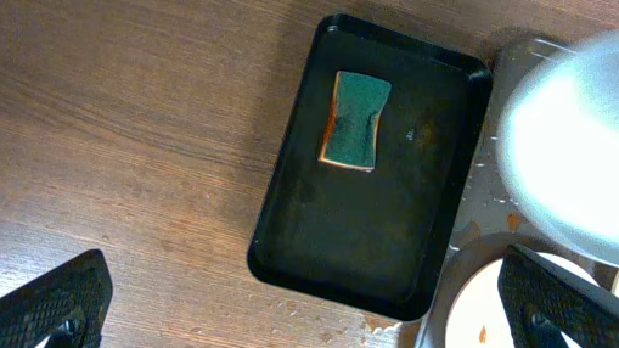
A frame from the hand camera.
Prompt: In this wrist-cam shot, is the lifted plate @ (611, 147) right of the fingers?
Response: Yes.

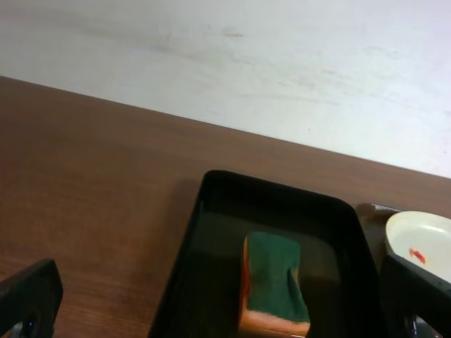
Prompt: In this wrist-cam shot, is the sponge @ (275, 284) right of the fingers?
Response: Yes.

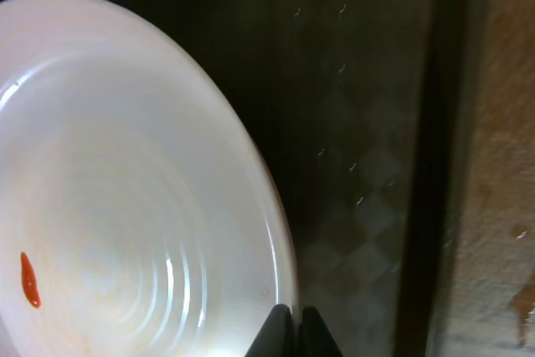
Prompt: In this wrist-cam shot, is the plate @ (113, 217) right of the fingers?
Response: No.

